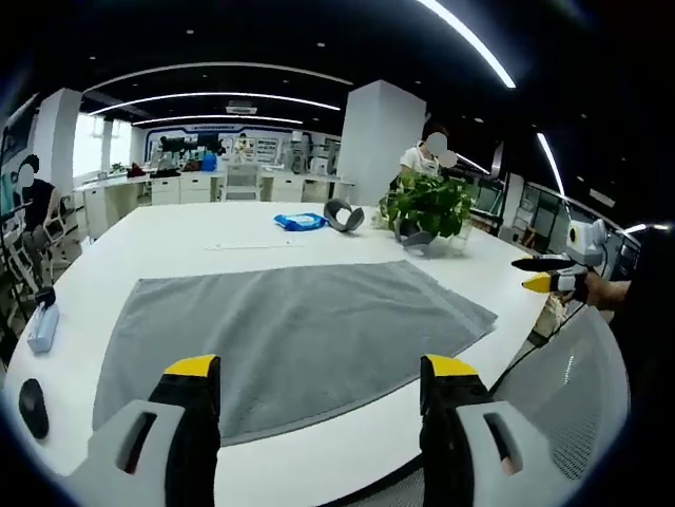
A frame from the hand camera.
- Which has the larger depth value, pixel (x=198, y=94) or pixel (x=197, y=151)?
- pixel (x=197, y=151)
- Pixel (x=360, y=314) is how far from the camera in cm? No need to be exact.
- 38 centimeters
- Find the depth of pixel (x=513, y=270). Report lengths in cm. No need to be exact.
- 75 centimeters
- Which of these is closer to the viewer: pixel (x=463, y=308) or pixel (x=179, y=312)?
- pixel (x=179, y=312)
- Depth of pixel (x=385, y=437) from the viewer in cm? No need to be exact.
- 18 centimeters
- What's the as-the-crow-flies distance from pixel (x=513, y=270) to pixel (x=463, y=308) in cm? No need to be exact.
- 60 centimeters
